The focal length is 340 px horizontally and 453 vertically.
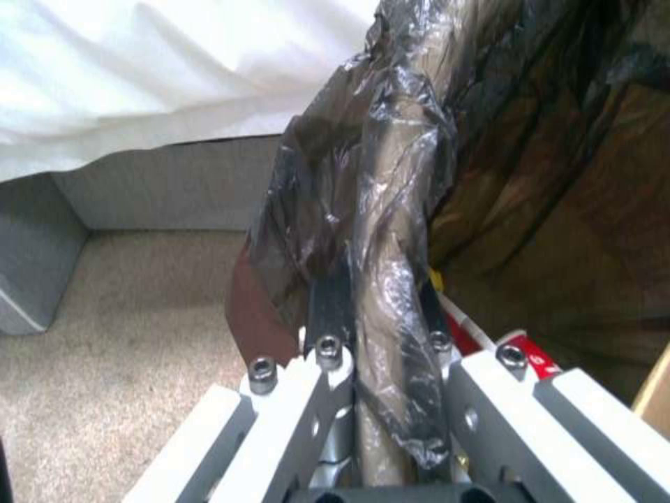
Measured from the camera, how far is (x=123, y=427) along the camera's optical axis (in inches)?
17.50

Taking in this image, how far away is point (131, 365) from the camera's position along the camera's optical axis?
479 mm

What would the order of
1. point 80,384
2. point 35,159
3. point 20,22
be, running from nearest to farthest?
1. point 20,22
2. point 35,159
3. point 80,384

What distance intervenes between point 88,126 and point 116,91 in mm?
49

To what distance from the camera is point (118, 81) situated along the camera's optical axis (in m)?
0.249

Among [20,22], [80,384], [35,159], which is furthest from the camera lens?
[80,384]

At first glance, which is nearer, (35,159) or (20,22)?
(20,22)

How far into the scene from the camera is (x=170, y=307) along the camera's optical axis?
520mm

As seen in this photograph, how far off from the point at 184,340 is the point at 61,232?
232 mm

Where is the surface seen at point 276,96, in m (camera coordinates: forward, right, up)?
(0.267, -0.045, 0.093)

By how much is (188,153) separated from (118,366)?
247 mm

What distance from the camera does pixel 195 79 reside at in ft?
0.822

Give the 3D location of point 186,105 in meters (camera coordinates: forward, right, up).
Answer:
(0.267, -0.115, 0.088)

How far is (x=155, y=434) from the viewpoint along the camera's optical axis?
44.5 cm

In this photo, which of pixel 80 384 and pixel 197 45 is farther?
pixel 80 384

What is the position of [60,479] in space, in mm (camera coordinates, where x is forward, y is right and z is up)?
(416, -336, -207)

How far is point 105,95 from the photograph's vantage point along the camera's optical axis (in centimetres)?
25.5

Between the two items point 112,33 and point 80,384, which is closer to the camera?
point 112,33

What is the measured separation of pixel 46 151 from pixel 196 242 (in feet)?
0.894

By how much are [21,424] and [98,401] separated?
9.3 centimetres

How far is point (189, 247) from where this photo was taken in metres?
0.571

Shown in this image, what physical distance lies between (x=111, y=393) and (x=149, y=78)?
36.1 cm

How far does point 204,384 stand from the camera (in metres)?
0.472
